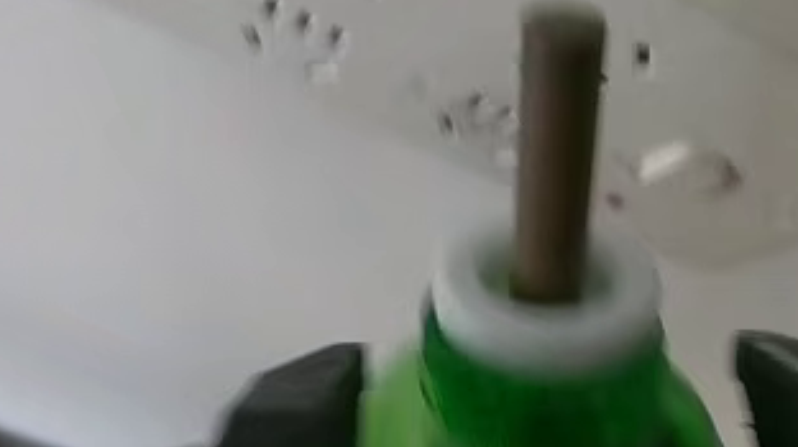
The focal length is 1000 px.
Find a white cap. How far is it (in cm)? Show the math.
Pixel: (556, 343)
Endpoints: (430, 297), (657, 310)
Size in pixels = √((657 - 430)² + (310 - 297)²) = 227 px
Physical size ≈ 2.1 cm
Depth = focal length × physical size / size in pixels = 1000 × 2.1 / 227 = 9.3 cm
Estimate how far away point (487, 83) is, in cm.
18.7
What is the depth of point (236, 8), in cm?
18.7
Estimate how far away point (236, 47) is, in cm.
20.0
